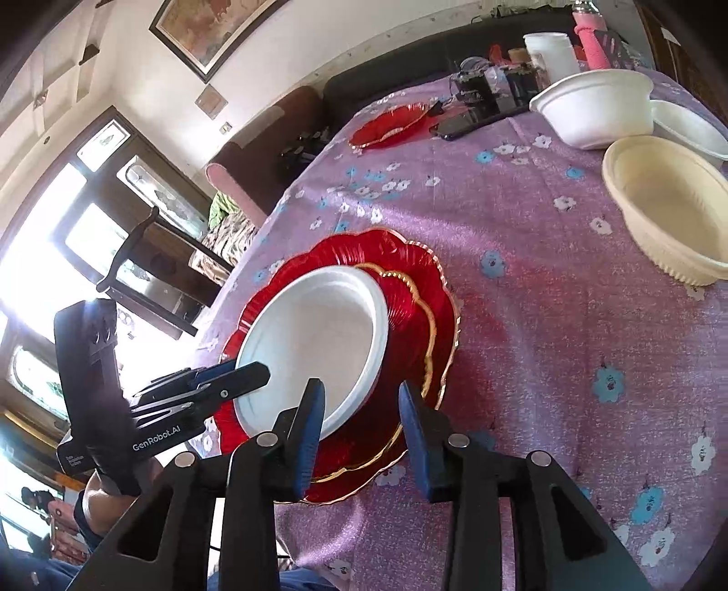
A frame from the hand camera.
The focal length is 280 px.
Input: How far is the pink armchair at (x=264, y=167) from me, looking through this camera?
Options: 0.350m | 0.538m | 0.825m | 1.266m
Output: 1.266m
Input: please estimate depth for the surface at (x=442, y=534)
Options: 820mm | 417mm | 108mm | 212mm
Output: 108mm
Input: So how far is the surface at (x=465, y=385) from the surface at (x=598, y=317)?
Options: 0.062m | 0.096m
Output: 0.096m
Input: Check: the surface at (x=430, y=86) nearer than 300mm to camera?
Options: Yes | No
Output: No
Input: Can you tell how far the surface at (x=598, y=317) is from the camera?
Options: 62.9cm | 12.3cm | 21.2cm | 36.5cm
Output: 12.3cm
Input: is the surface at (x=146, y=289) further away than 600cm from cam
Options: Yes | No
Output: No
